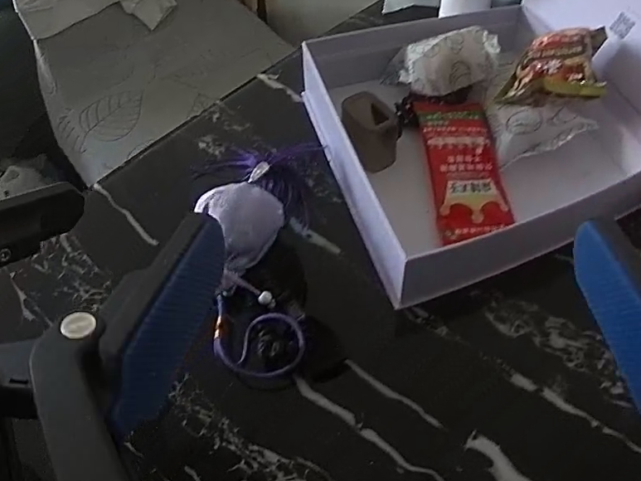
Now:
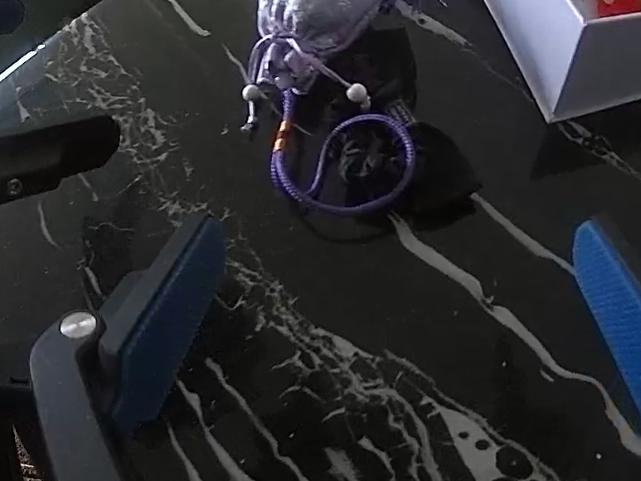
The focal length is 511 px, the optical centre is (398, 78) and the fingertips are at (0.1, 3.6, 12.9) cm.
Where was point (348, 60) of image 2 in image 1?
[258, 272]
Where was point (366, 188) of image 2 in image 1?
[275, 361]
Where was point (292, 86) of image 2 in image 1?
[222, 292]
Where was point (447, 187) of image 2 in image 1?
[326, 359]
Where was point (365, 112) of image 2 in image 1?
[271, 311]
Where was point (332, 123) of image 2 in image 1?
[250, 314]
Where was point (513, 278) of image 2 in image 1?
[374, 411]
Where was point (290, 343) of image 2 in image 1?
[237, 455]
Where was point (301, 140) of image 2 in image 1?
[231, 326]
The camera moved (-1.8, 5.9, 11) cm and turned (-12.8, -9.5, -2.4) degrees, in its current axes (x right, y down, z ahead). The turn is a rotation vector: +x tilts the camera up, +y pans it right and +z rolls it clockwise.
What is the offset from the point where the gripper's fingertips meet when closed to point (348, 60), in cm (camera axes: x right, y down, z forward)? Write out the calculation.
In image 1: (258, 272)
Lens distortion: too large to triangulate
Depth ~ 22.4 cm
Right of the camera = (x - centre x) * depth / focal length = (348 - 398) * 22.4 / 511 = -2.2 cm
Down from the camera = (y - centre y) * depth / focal length = (60 - 78) * 22.4 / 511 = -0.8 cm
From the fingertips = (right, down, depth) - fingertips = (-2.2, -0.8, 22.4) - (0.1, 3.6, 12.9) = (-2.3, -4.4, 9.5) cm
Would the fingertips close on that exact spot? no
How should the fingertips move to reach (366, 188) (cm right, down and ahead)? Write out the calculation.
In image 1: (275, 361)
Lens distortion: too large to triangulate
Depth ~ 18.2 cm
Right of the camera = (x - centre x) * depth / focal length = (366 - 398) * 18.2 / 511 = -1.1 cm
Down from the camera = (y - centre y) * depth / focal length = (188 - 78) * 18.2 / 511 = 3.9 cm
From the fingertips = (right, down, depth) - fingertips = (-1.1, 3.9, 18.2) - (0.1, 3.6, 12.9) = (-1.2, 0.3, 5.3) cm
Would the fingertips close on that exact spot? no
